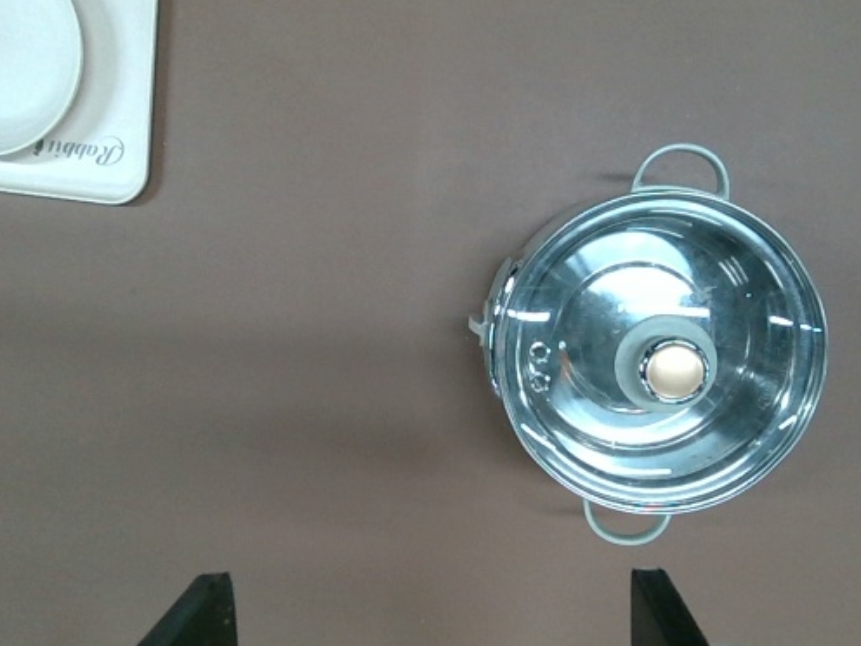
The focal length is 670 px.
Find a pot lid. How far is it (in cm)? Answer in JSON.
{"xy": [657, 344], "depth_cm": 44.3}
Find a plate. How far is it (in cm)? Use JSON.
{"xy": [0, 73], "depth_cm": 62.0}
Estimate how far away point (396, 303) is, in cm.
63.2
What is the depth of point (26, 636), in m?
0.701
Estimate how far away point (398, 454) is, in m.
0.652
